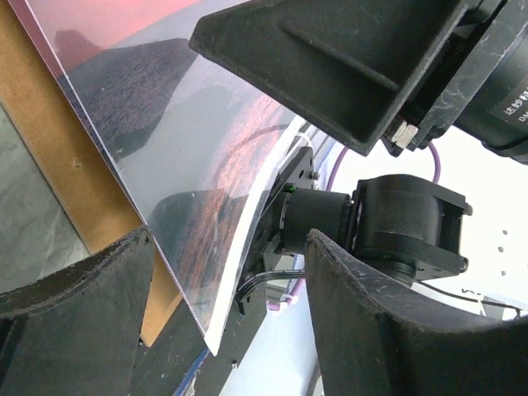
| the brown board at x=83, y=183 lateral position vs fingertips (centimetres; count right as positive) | -6.2 |
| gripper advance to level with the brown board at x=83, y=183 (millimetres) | 21 |
